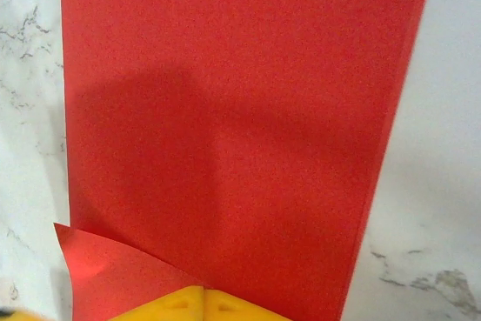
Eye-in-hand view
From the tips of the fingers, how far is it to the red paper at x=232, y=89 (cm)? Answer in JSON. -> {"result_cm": 5.8}
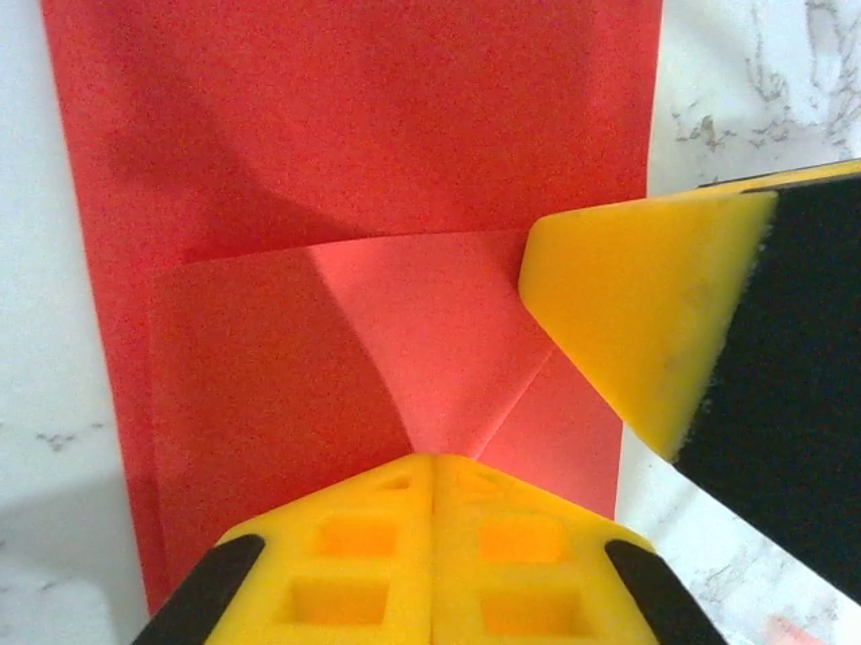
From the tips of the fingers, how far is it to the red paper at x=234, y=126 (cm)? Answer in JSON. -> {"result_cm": 6.7}
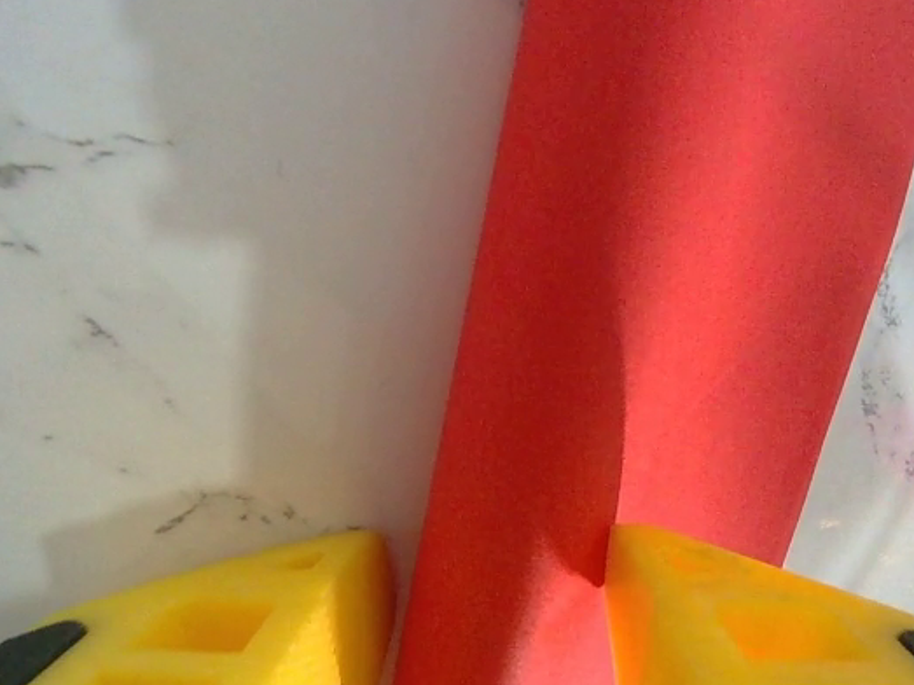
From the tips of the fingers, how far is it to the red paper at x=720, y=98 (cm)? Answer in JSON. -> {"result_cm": 7.0}
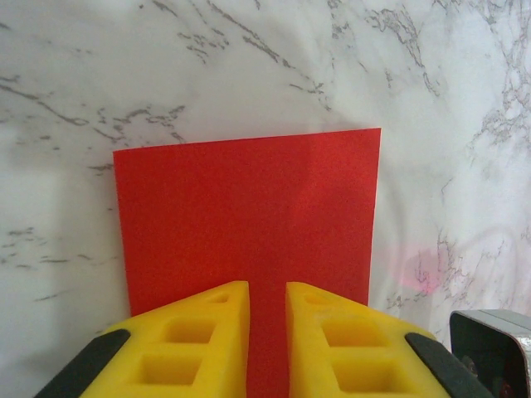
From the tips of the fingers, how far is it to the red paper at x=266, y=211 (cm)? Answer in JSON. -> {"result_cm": 2.6}
